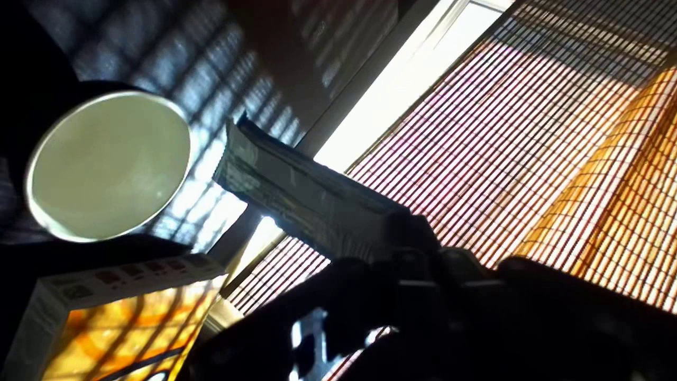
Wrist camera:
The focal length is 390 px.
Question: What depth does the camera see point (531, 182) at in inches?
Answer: 45.6 inches

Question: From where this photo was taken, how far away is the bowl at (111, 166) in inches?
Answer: 11.5 inches

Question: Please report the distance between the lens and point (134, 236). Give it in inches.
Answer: 15.8 inches

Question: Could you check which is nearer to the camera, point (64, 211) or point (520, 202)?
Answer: point (64, 211)

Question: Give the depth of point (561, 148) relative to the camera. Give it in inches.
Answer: 46.4 inches

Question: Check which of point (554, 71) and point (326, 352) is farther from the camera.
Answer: point (554, 71)

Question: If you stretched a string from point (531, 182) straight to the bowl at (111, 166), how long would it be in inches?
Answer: 44.9 inches

